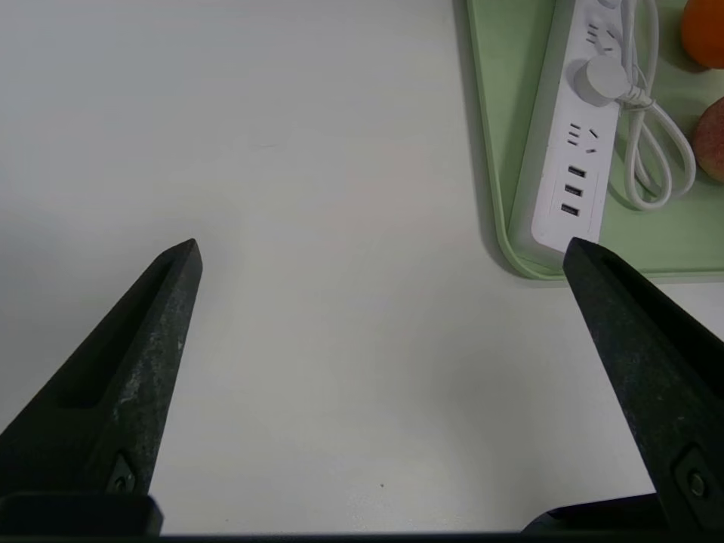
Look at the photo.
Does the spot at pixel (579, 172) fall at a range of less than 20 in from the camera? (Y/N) Y
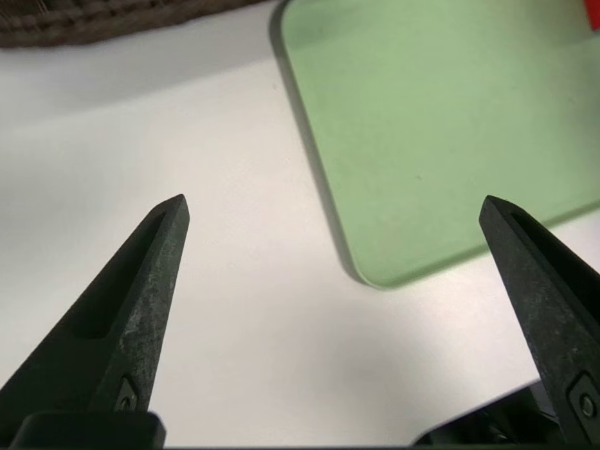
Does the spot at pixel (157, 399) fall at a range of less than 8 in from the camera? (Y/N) N
